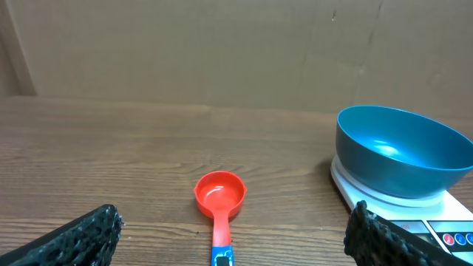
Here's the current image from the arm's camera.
measured depth of the scale at (436, 225) = 11.4 inches
the bowl at (403, 151) lateral offset from the fingertips = right 10.5 inches
forward gap from the jaw tips along the gripper's axis to the bowl at (403, 151) = 10.3 inches
